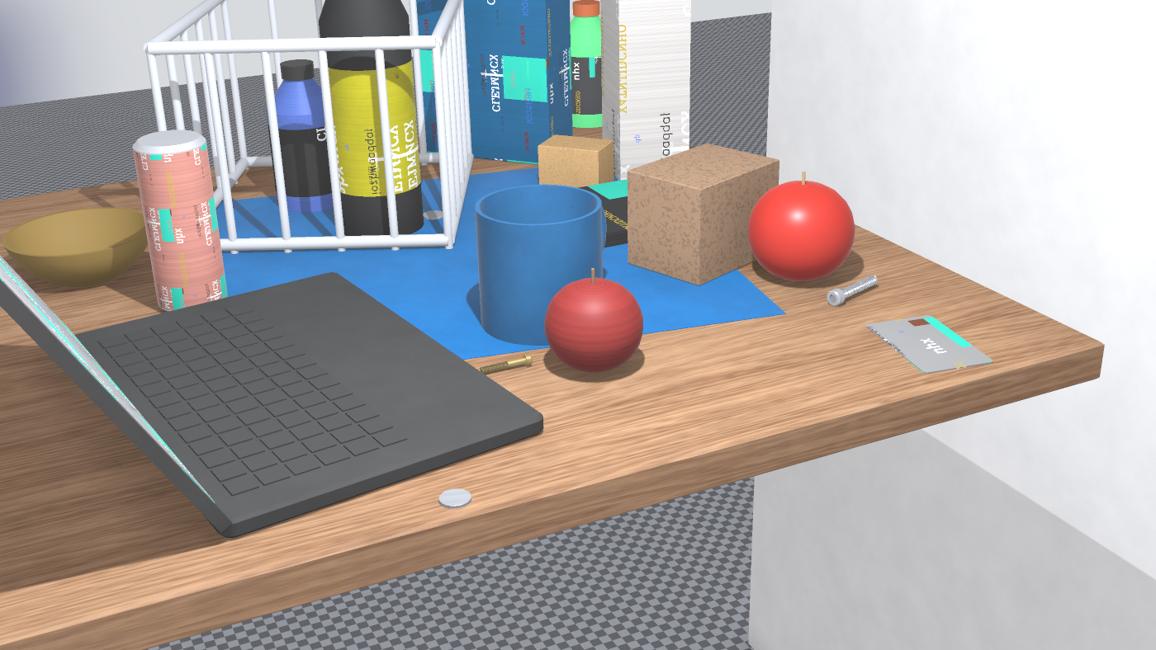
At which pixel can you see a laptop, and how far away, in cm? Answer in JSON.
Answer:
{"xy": [280, 396], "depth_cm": 86.3}

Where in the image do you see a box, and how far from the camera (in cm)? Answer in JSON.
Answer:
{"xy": [696, 211], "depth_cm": 103.0}

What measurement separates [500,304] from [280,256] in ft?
0.89

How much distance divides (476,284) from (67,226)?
366 millimetres

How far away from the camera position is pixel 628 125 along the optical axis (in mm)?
1276

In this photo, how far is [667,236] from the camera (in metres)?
1.06

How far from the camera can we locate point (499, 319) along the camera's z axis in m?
0.96

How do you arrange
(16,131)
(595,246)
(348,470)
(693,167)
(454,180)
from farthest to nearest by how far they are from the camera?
1. (16,131)
2. (454,180)
3. (693,167)
4. (595,246)
5. (348,470)

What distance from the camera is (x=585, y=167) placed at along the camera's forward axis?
4.142ft

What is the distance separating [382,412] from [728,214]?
13.97 inches

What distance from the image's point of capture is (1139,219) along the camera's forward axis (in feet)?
3.86

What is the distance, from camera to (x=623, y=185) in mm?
1255

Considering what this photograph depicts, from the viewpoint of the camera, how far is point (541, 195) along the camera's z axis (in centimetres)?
100.4

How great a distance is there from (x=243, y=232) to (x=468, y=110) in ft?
0.91

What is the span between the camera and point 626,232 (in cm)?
114.1

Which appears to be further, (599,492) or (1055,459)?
(1055,459)

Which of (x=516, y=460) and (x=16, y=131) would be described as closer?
(x=516, y=460)

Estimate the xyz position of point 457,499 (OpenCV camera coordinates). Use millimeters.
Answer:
(-69, 100, 763)

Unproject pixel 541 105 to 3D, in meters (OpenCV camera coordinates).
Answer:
(-0.037, -0.220, 1.334)
